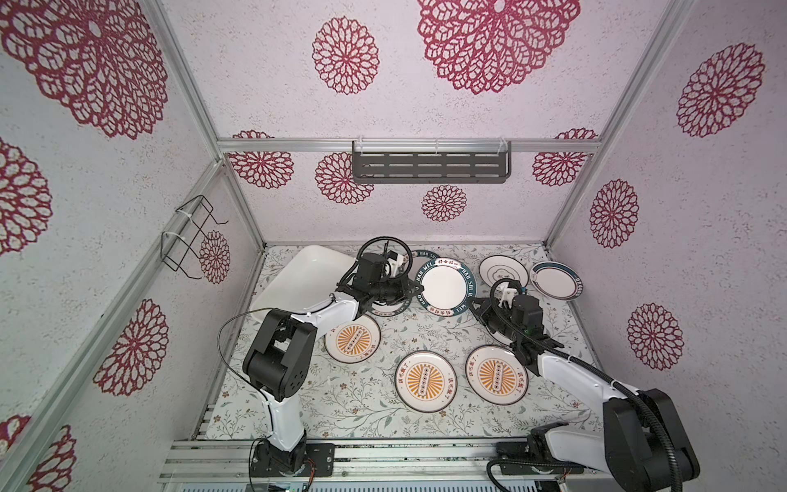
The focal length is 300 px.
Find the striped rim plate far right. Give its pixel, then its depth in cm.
(557, 281), 111.9 cm
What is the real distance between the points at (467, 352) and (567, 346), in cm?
32.0
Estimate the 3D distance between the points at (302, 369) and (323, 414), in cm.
38.4
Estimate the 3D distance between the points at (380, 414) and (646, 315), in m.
0.77
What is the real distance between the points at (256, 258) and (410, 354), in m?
0.77
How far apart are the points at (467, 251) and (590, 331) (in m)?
0.51
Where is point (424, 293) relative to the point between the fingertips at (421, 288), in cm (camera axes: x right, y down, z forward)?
0.6, 1.4, -1.1
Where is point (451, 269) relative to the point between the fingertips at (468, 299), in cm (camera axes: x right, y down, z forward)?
-4.0, -8.5, 3.7
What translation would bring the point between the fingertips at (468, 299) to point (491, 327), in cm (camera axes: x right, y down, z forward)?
4.0, 6.7, -8.5
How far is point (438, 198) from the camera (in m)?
1.14
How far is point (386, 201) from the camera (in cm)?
114.6
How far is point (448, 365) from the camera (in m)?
0.90
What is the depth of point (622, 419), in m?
0.43
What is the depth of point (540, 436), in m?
0.67
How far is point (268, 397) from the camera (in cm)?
53.8
